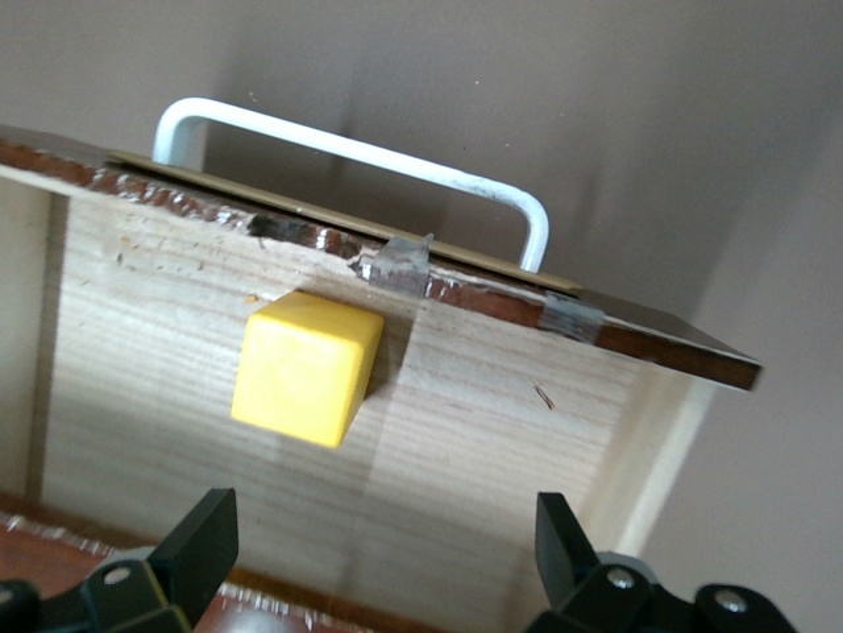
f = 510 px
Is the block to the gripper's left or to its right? left
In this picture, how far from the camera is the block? approx. 20.9 centimetres
